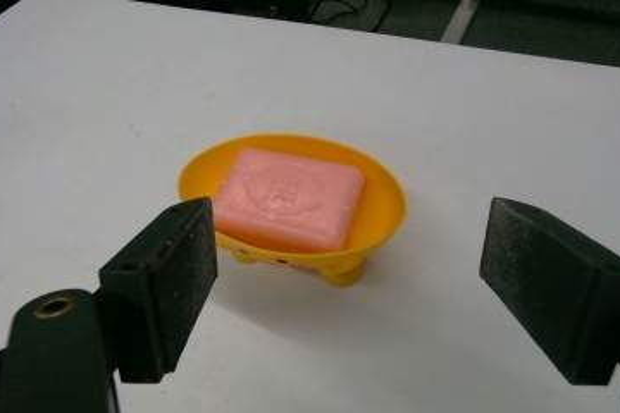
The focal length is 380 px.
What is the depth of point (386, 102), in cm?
30.6
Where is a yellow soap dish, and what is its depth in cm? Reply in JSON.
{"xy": [381, 210], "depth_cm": 20.1}
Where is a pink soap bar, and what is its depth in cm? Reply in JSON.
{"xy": [285, 203], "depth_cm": 19.6}
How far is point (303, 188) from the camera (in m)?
0.200
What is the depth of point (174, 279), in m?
0.075
